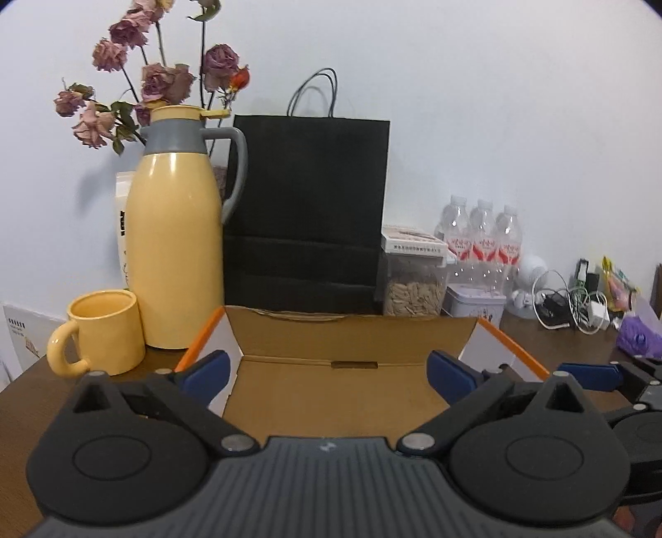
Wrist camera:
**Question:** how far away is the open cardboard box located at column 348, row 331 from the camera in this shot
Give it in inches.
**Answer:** About 14.4 in from the camera.

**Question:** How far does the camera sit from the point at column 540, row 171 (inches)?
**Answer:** Looks like 21.7 in.

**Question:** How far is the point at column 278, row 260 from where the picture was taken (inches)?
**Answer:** Close to 19.3 in.

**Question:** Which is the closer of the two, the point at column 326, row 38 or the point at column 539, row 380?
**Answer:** The point at column 539, row 380 is nearer the lens.

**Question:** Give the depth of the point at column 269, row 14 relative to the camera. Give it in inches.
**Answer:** The point at column 269, row 14 sits about 18.0 in away.

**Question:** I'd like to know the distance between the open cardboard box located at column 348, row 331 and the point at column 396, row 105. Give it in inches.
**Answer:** Somewhere around 17.3 in.

